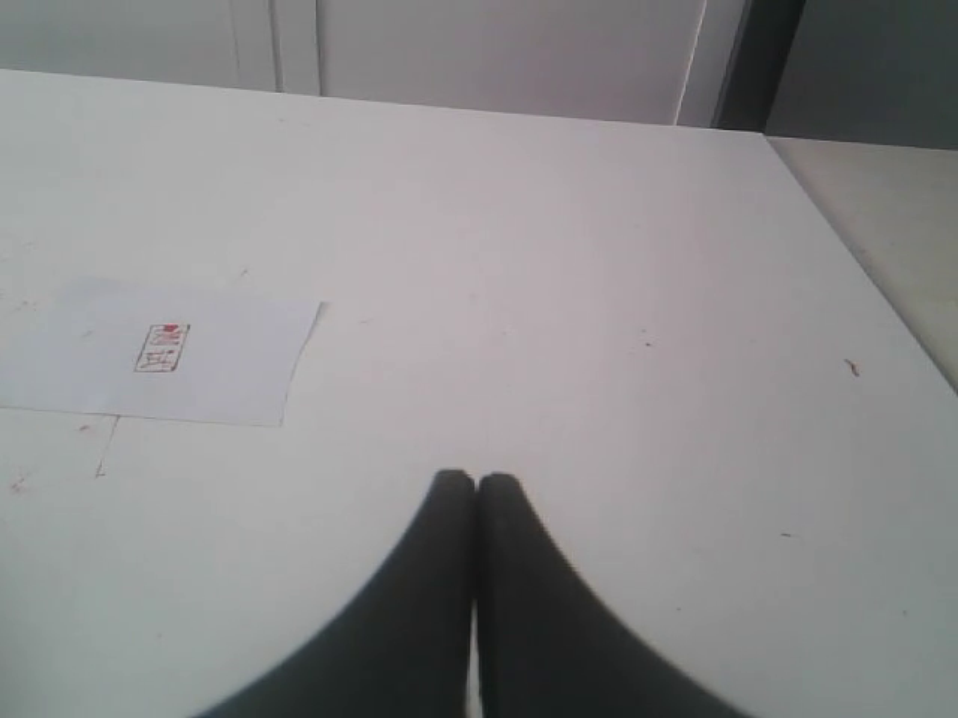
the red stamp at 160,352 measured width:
0.021 meters
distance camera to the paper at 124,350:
0.375 meters
